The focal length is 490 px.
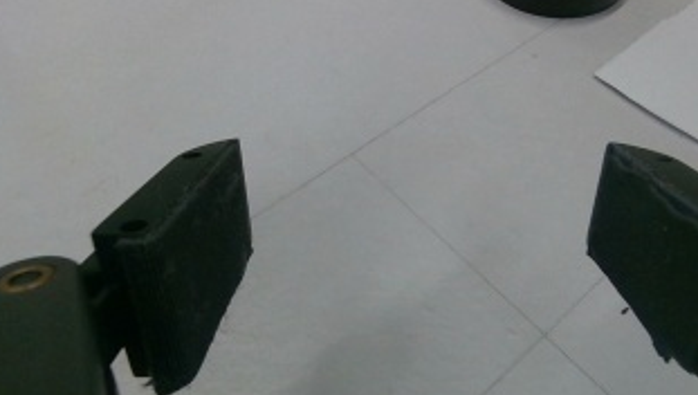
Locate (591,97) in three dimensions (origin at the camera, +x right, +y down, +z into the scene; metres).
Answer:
(0.097, -0.040, 0.188)

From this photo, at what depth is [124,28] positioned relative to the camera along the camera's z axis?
0.773ft

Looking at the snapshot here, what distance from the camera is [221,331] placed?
0.14 m

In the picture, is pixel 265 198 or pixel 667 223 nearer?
pixel 667 223

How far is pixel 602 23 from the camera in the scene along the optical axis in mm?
214

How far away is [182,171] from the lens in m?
0.09

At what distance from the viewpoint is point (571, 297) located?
0.460 ft

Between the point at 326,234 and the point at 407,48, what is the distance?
0.326 feet

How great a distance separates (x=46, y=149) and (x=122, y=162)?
32 millimetres

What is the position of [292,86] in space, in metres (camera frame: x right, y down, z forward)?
(-0.023, -0.046, 0.204)

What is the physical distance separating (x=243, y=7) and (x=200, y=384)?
177mm

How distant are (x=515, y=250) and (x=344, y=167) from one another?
0.07 m

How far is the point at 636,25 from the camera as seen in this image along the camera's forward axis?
211mm

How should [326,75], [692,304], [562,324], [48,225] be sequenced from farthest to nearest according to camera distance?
[326,75] > [48,225] > [562,324] > [692,304]

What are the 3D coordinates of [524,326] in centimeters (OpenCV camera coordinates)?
(5.1, 3.8, 13.6)

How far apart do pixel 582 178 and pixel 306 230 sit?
0.10 meters

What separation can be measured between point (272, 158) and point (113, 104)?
7.4cm

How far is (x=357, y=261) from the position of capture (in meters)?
0.15

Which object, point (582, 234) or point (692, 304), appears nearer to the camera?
point (692, 304)

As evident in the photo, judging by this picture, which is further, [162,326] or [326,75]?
[326,75]

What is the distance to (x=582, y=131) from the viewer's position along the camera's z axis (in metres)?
0.18

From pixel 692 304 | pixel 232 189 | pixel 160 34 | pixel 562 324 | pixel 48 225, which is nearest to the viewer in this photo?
pixel 692 304

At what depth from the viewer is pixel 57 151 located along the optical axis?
191 mm
